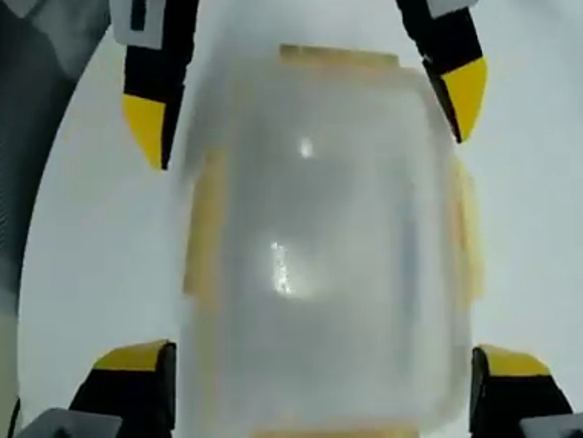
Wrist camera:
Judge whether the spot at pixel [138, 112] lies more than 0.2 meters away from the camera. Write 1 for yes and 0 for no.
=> 0
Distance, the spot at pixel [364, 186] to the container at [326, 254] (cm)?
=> 5.1 centimeters
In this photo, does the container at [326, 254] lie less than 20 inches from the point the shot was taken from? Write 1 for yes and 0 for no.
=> 1
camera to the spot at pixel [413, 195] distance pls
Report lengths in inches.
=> 8.0 inches
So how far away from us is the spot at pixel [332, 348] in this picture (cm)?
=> 17.6 centimeters
